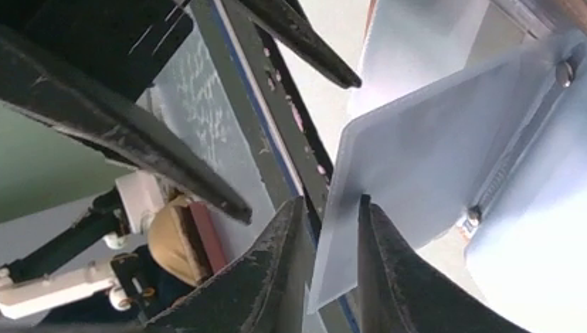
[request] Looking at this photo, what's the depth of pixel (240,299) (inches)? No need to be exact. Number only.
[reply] 3
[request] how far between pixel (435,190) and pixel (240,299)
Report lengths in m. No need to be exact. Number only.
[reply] 0.09
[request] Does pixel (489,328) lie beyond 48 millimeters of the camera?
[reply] Yep.
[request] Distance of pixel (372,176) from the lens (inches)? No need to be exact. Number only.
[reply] 6
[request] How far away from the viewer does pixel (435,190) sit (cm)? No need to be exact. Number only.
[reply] 17
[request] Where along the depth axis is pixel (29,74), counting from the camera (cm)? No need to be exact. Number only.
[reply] 17
